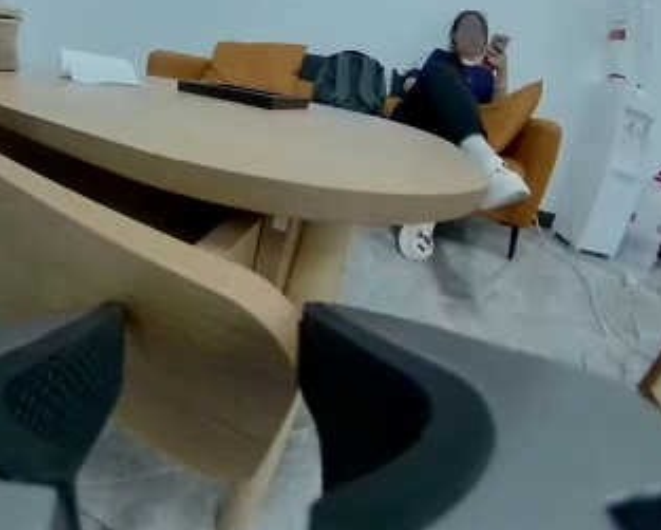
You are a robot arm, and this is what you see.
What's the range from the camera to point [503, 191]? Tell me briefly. Point [503, 191] has a depth from the camera of 27.9in.
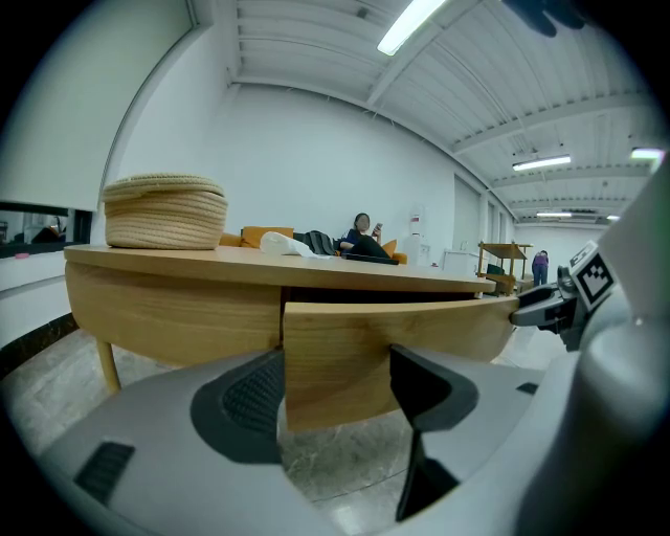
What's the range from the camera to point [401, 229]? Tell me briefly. Point [401, 229] has a depth from the camera of 84.2in.
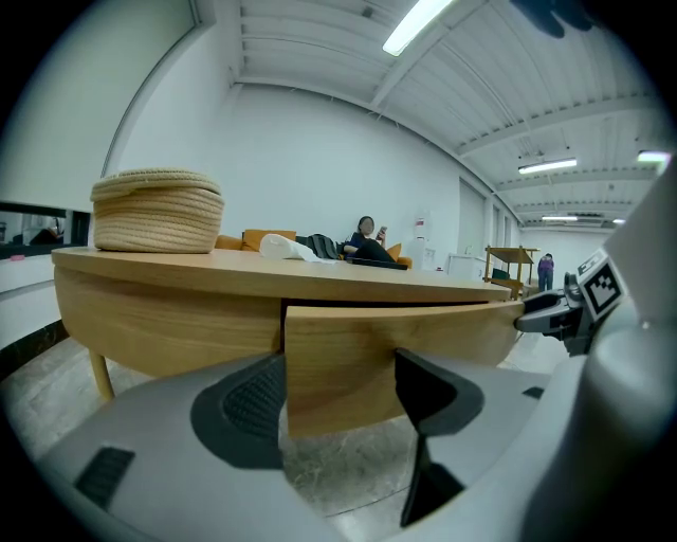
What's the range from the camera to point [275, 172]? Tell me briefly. Point [275, 172] has a depth from the camera of 60.1in.
